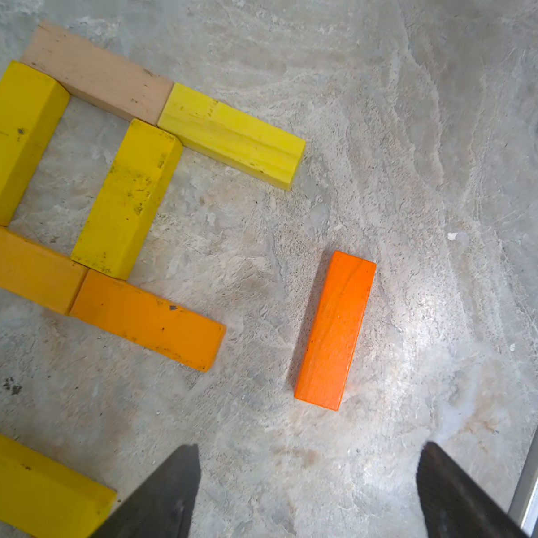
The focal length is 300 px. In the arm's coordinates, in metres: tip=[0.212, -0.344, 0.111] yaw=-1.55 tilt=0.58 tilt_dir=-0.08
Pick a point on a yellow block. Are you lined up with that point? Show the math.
Yellow block: at (0, 159)
Where the gripper would land: (299, 388)
Offset right in the image ≈ -0.177 m
Offset up in the image ≈ 0.128 m
Image right, in the arm's axes = (cos(yaw), sin(yaw)) = (cos(-1.55), sin(-1.55)) = (0.021, -1.000)
Image up, in the arm's axes = (-sin(yaw), cos(yaw)) = (1.000, 0.021)
Move = offset right * image right + offset up * image up = -0.177 * (0.021, -1.000) + 0.128 * (1.000, 0.021) = (0.124, 0.180) m
Goal = tip + move = (0.212, -0.344) + (0.124, 0.180) = (0.336, -0.164) m
Length of the move = sqrt(0.124^2 + 0.180^2) = 0.219 m
Lined up (within 0.02 m)? 0.219 >= 0.02, so no
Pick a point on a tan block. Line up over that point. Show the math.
Tan block: at (98, 75)
Where the gripper would land: (299, 388)
Offset right in the image ≈ -0.127 m
Offset up in the image ≈ 0.183 m
Image right, in the arm's axes = (cos(yaw), sin(yaw)) = (cos(-1.55), sin(-1.55)) = (0.021, -1.000)
Image up, in the arm's axes = (-sin(yaw), cos(yaw)) = (1.000, 0.021)
Move = offset right * image right + offset up * image up = -0.127 * (0.021, -1.000) + 0.183 * (1.000, 0.021) = (0.180, 0.131) m
Goal = tip + move = (0.212, -0.344) + (0.180, 0.131) = (0.392, -0.213) m
Length of the move = sqrt(0.180^2 + 0.131^2) = 0.223 m
Already lined up (within 0.02 m)? 0.223 >= 0.02, so no
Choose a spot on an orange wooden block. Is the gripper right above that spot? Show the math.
Orange wooden block: at (340, 310)
Where the gripper would land: (299, 388)
Offset right in the image ≈ 0.026 m
Offset up in the image ≈ 0.043 m
Image right, in the arm's axes = (cos(yaw), sin(yaw)) = (cos(-1.55), sin(-1.55)) = (0.021, -1.000)
Image up, in the arm's axes = (-sin(yaw), cos(yaw)) = (1.000, 0.021)
Move = offset right * image right + offset up * image up = 0.026 * (0.021, -1.000) + 0.043 * (1.000, 0.021) = (0.044, -0.025) m
Goal = tip + move = (0.212, -0.344) + (0.044, -0.025) = (0.256, -0.369) m
Length of the move = sqrt(0.044^2 + (-0.025)^2) = 0.051 m
Lined up (within 0.02 m)? 0.051 >= 0.02, so no
